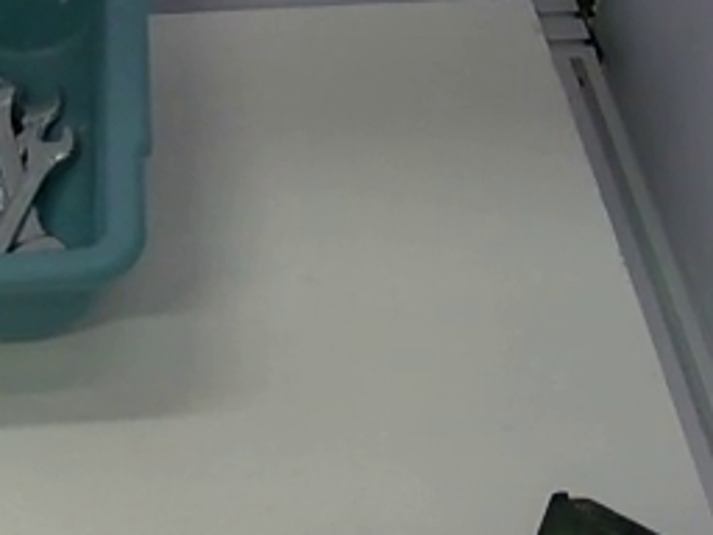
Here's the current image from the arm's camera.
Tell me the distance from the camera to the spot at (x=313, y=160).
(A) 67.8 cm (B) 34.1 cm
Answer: (A) 67.8 cm
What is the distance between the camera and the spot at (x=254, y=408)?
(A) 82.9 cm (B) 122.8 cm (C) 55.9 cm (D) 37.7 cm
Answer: (C) 55.9 cm
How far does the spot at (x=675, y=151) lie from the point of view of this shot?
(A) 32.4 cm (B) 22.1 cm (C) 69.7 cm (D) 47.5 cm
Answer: (C) 69.7 cm
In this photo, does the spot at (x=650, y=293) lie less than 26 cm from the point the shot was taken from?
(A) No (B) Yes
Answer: (A) No
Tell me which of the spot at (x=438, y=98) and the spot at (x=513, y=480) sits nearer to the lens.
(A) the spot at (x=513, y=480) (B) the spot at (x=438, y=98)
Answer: (A) the spot at (x=513, y=480)
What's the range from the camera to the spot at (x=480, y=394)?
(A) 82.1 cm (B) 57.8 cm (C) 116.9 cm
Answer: (B) 57.8 cm
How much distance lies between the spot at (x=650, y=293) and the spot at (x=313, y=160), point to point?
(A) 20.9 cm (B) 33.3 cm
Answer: (A) 20.9 cm
